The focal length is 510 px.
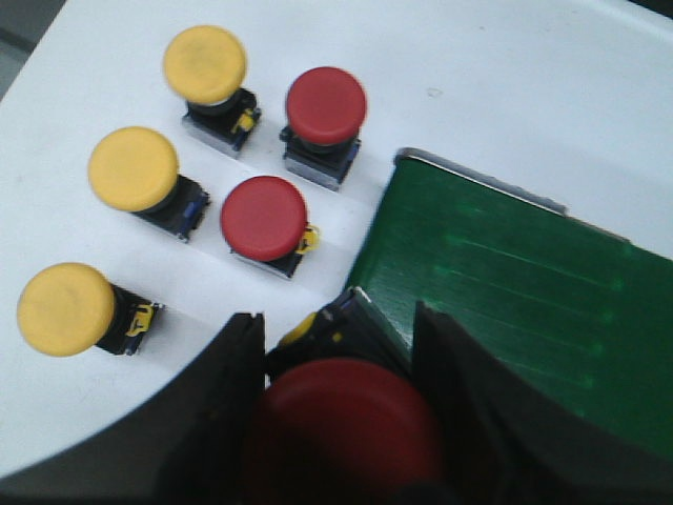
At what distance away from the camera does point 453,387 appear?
97 millimetres

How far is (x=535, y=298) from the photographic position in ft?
0.750

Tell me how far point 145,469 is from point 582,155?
1.049 ft

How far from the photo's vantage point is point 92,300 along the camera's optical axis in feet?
0.698

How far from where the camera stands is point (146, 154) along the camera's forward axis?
0.743ft

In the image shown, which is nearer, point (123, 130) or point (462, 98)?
point (123, 130)

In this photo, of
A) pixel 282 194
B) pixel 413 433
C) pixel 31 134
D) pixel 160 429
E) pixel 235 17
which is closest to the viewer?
pixel 160 429

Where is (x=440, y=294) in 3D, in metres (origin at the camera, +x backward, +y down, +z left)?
(-0.227, 0.029, -0.045)

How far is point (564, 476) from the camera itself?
0.198ft

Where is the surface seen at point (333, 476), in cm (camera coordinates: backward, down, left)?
(-9.5, 4.5, 0.1)

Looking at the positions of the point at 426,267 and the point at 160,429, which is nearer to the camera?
the point at 160,429

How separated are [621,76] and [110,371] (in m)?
0.355

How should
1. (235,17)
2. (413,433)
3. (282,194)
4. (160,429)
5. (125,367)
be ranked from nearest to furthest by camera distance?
(160,429) < (413,433) < (282,194) < (125,367) < (235,17)

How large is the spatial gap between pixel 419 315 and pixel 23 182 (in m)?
0.267

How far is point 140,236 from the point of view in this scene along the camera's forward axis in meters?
0.294

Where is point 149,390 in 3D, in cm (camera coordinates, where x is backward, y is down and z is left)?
(-27.7, 8.6, 10.0)

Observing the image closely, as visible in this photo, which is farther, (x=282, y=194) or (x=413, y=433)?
(x=282, y=194)

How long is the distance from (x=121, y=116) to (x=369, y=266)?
185 mm

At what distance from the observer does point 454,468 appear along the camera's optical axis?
9.5cm

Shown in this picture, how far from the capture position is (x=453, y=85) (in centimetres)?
32.6

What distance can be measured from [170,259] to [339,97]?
13.4 centimetres

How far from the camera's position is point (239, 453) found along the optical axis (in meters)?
0.099

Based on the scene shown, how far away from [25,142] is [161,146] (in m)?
0.129
